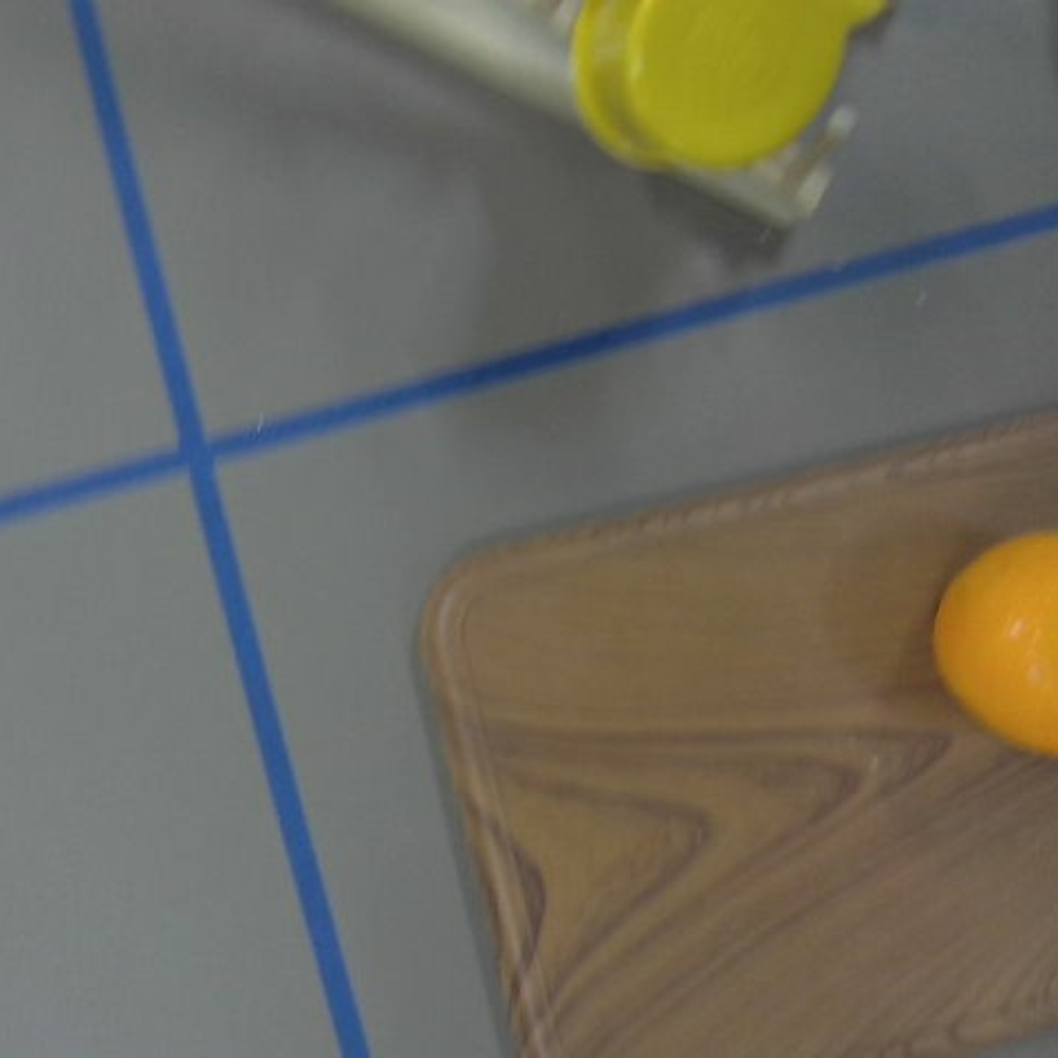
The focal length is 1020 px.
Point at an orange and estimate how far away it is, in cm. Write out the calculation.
Pixel: (1012, 616)
Opposite edges: (1010, 541), (1010, 741)
Span in the image = 741 - 541 = 200 px
Physical span ≈ 7.0 cm
Depth = focal length × physical span / span in the image = 1020 × 7.0 / 200 = 35.7 cm
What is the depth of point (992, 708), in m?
0.352
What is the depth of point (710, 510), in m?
0.388
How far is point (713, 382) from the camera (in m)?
0.407
